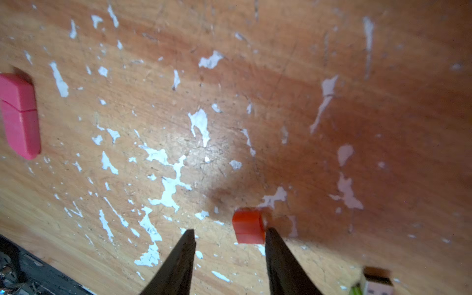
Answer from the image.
breadth of the cap: 18 millimetres
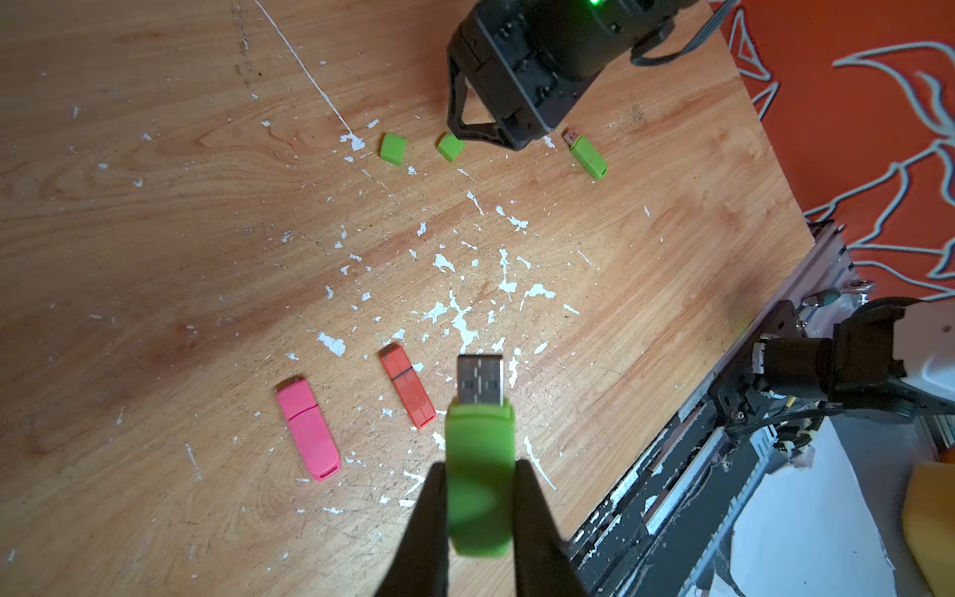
breadth of the green usb drive near column 480, row 495: 18 millimetres
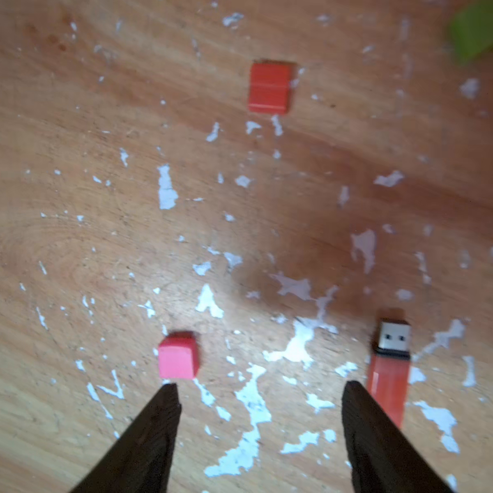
breadth of the pink cap near column 177, row 355: 21 millimetres
